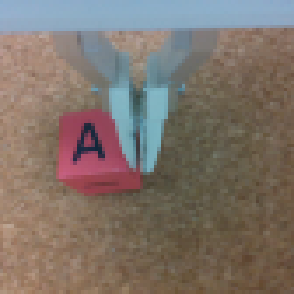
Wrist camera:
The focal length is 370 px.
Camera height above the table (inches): 8.0
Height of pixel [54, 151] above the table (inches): 0.0
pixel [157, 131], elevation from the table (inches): 0.0
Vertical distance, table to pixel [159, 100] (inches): 1.0
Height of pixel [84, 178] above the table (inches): 1.2
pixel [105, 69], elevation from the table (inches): 1.7
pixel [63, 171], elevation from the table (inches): 0.8
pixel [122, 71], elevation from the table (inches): 1.3
